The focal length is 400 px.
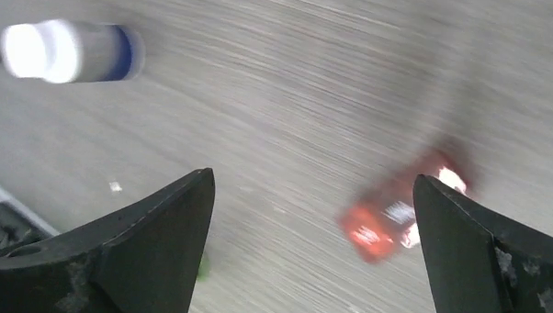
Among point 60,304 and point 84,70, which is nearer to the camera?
point 60,304

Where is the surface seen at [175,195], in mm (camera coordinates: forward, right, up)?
(121, -29, -11)

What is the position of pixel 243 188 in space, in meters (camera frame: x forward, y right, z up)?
(0.338, -0.026, -0.026)

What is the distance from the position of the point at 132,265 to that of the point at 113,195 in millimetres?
368

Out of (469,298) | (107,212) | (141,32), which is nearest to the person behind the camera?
(469,298)

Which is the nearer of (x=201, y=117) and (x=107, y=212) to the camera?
(x=201, y=117)

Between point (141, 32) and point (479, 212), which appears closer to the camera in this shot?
point (479, 212)

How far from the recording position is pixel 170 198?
0.386 ft

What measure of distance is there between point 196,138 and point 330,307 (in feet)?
0.59

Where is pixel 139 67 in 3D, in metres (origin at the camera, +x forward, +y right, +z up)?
(0.375, -0.125, 0.082)

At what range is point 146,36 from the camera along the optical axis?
36.3 centimetres

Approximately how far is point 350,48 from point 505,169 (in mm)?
126

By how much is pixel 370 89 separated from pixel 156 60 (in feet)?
0.66

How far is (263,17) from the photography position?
0.29 metres

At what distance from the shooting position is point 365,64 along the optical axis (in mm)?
260

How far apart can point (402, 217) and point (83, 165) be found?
1.168ft

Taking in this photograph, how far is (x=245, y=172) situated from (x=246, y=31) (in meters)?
0.11

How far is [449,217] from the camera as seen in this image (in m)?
0.11

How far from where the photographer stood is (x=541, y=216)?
0.22m

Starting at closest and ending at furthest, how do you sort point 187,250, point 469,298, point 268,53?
1. point 469,298
2. point 187,250
3. point 268,53

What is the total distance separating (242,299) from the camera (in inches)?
14.38

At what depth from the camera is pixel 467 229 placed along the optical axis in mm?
94

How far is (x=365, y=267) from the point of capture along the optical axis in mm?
292
